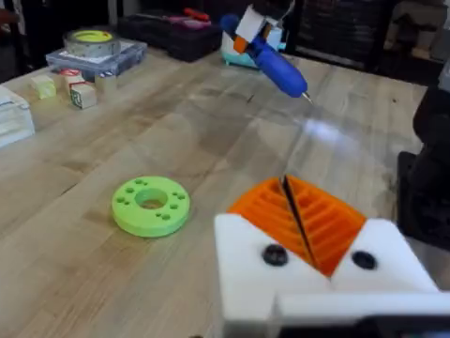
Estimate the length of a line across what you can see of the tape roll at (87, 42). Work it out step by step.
Actual span ≈ 10.7 cm
Edges: (65, 43), (119, 43)
Apparent span = 119 - 65 = 54 px
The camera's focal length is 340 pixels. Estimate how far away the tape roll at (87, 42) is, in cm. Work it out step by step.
Distance = focal length · actual span / apparent span = 340 · 10.7 / 54 = 67.4 cm
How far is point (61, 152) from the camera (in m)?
0.48
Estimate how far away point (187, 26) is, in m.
0.82
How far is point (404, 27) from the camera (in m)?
1.68
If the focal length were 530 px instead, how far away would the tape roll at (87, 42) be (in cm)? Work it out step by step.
Distance = focal length · actual span / apparent span = 530 · 10.7 / 54 = 105.0 cm
